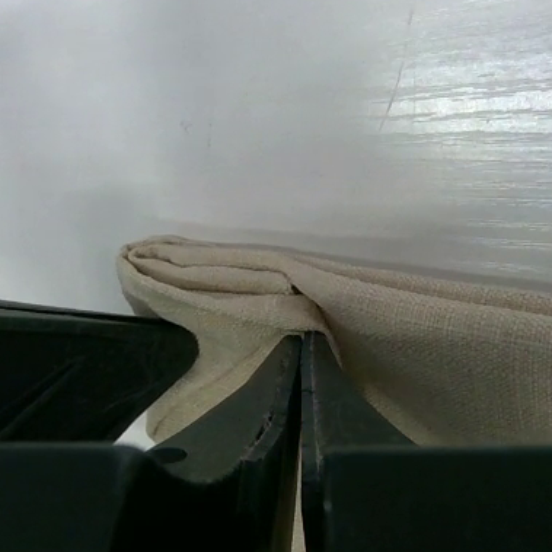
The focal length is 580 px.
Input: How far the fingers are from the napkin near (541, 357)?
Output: 6.0 cm in a straight line.
